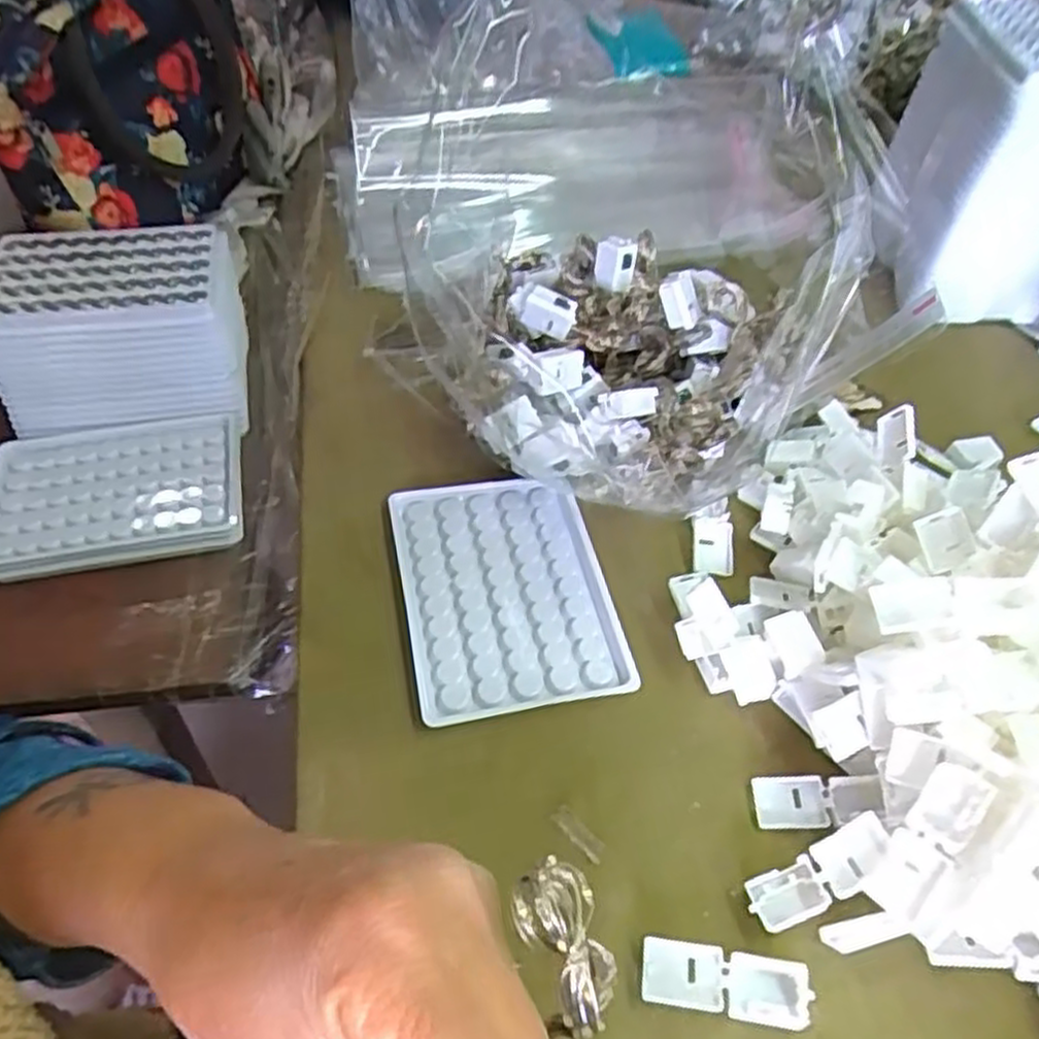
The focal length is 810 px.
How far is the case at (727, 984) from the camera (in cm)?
27.6
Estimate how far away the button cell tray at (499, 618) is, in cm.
37.7
